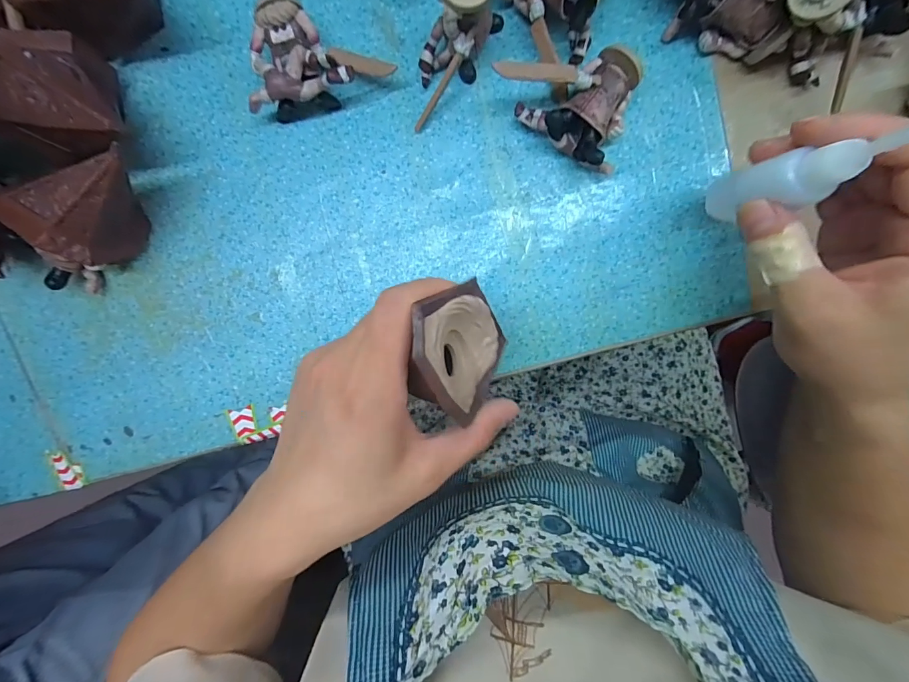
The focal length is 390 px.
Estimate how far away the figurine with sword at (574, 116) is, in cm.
22.3
